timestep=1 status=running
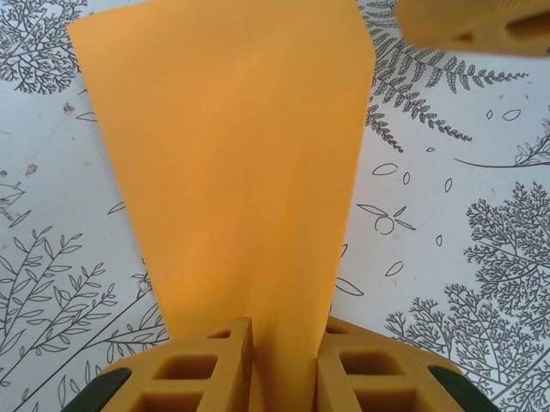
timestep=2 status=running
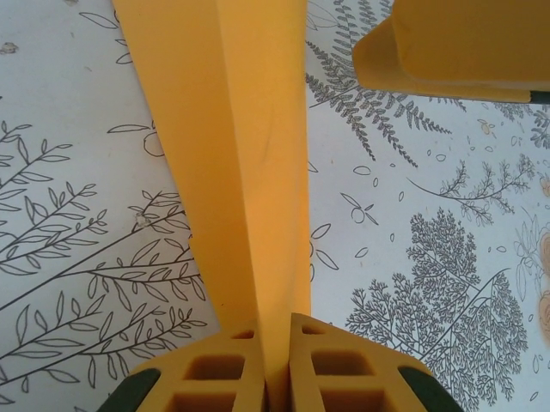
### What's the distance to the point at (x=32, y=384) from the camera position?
That's 2.9 in.

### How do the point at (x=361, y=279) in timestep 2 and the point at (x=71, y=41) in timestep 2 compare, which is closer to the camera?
The point at (x=71, y=41) in timestep 2 is closest.

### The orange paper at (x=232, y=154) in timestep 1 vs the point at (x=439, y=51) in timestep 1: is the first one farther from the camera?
no

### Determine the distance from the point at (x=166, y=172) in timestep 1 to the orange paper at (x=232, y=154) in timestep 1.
Somewhere around 0.9 in.

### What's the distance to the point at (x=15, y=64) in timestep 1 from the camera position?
5.1 in, roughly.

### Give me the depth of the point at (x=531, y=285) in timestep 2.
The point at (x=531, y=285) in timestep 2 sits about 7.2 in away.

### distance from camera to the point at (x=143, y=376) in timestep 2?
The point at (x=143, y=376) in timestep 2 sits about 2.4 in away.

